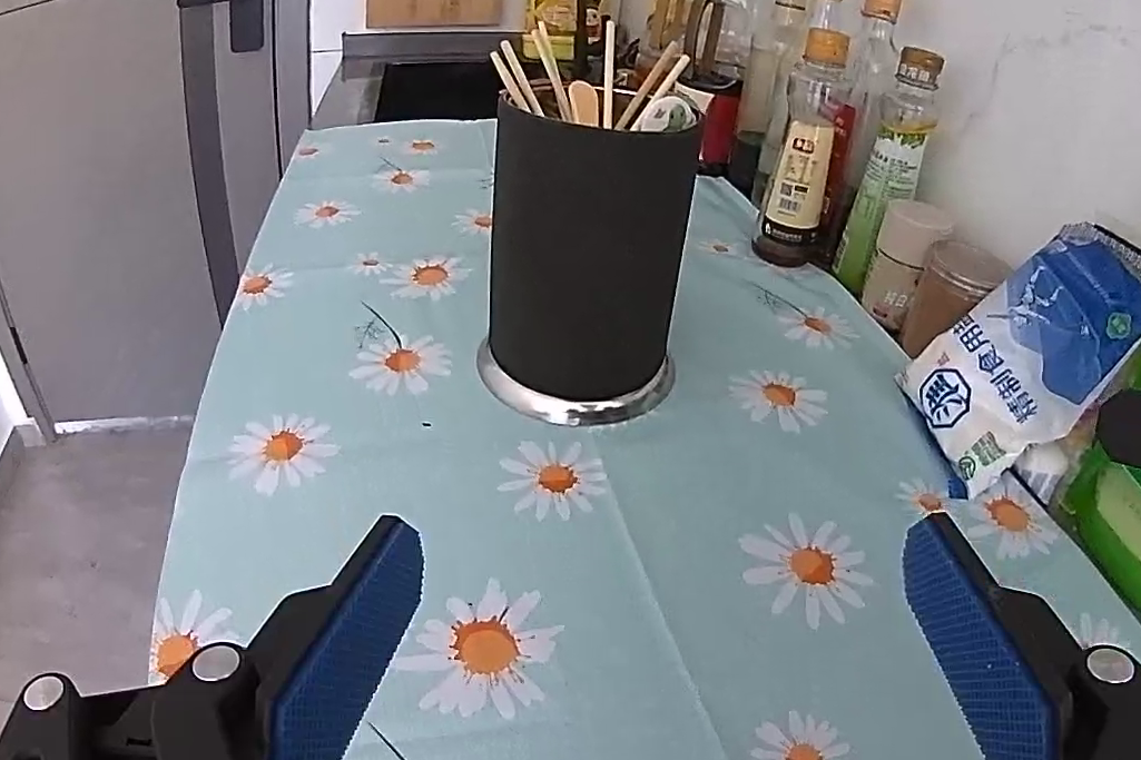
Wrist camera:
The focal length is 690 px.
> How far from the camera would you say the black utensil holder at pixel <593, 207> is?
31.6cm
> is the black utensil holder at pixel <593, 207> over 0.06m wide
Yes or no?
Yes
